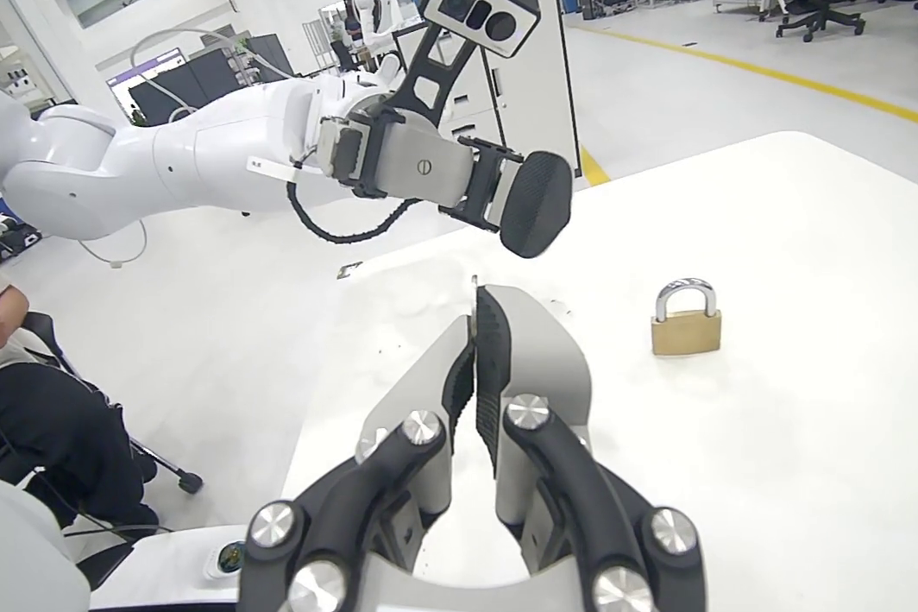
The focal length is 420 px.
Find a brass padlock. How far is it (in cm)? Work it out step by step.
Pixel: (689, 330)
Edge pixels: (655, 316), (720, 316)
Span in the image = 720 - 655 = 65 px
True span: about 4.0 cm
Depth = focal length * true span / span in the image = 420 * 4.0 / 65 = 25.8 cm
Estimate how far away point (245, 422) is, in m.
1.510
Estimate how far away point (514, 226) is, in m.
0.234
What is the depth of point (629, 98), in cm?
292.4
